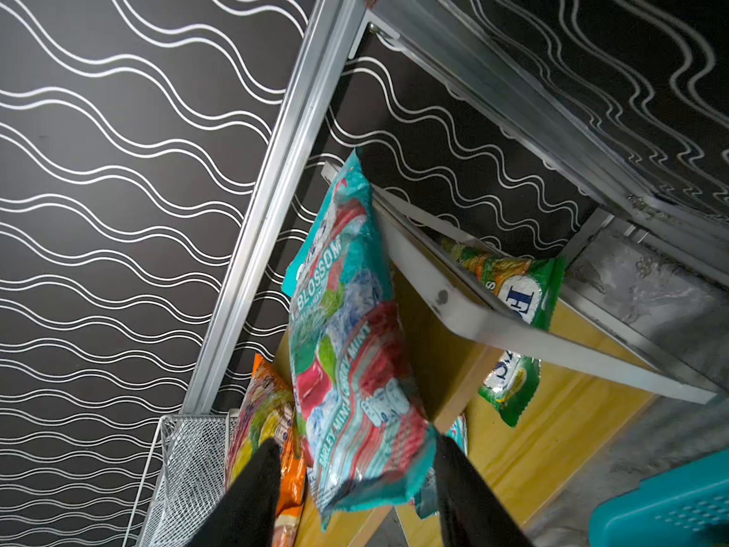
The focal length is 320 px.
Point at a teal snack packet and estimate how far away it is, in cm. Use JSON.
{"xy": [351, 343], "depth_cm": 13.2}
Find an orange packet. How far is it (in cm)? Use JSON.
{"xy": [263, 421], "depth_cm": 23.0}
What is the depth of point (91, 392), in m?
0.390
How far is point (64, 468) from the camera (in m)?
0.453
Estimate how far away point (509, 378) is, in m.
0.271
